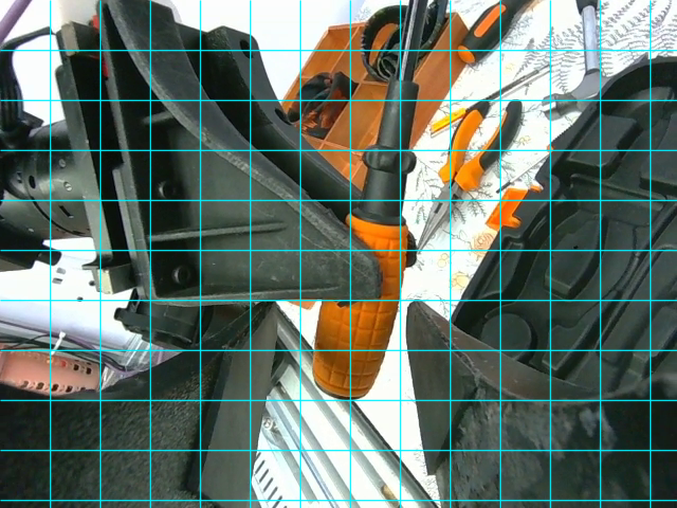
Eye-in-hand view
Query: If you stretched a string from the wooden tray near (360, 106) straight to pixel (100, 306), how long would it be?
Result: Around 560 millimeters.
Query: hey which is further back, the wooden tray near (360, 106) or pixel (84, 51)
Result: the wooden tray near (360, 106)
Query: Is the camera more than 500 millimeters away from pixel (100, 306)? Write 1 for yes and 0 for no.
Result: 1
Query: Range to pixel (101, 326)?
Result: It's 728 millimeters away.
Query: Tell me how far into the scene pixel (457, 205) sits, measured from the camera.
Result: The camera is 381 millimeters from pixel (457, 205).
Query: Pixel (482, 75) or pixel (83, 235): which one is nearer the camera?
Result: Pixel (83, 235) is closer to the camera.
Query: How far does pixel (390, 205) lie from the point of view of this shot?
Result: Approximately 126 millimeters.
